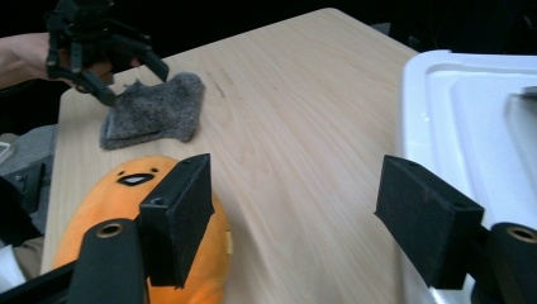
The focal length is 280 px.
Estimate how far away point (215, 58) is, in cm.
53.8
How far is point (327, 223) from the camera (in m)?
0.28
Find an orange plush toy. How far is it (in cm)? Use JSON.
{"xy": [129, 183], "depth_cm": 20.8}
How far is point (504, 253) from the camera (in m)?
0.06
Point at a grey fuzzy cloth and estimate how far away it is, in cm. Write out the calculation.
Position in the image: (153, 113)
Opposite edges: (107, 115), (199, 105)
Size in the image = √((199 - 107)² + (115 - 105)²) = 93 px
Actual size ≈ 13.2 cm
Distance = focal length · actual size / size in the image = 280 · 13.2 / 93 = 39.7 cm
